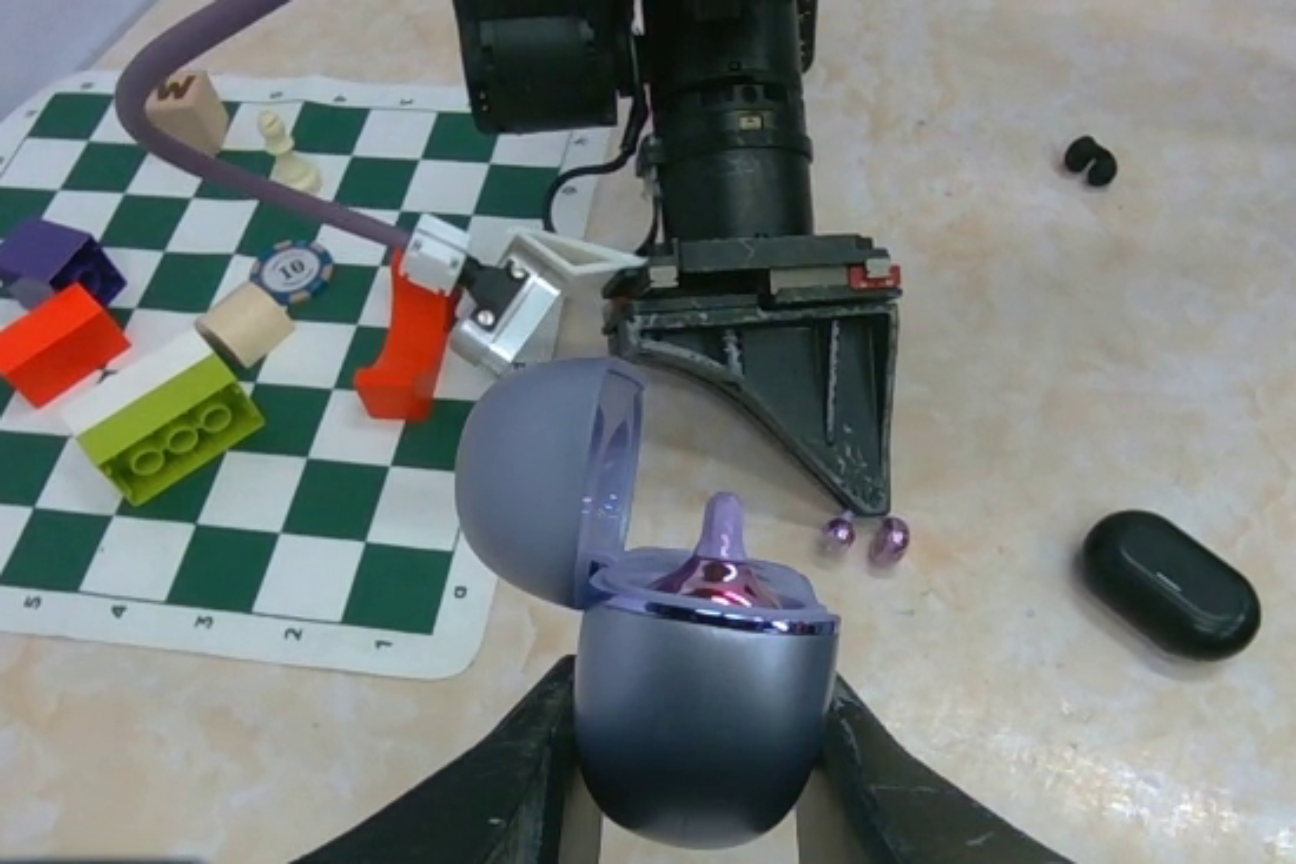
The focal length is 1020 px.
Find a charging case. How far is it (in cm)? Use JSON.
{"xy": [710, 629], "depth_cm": 9.8}
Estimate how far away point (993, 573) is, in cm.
39.5
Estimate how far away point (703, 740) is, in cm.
9.9
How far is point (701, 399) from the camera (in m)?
0.440
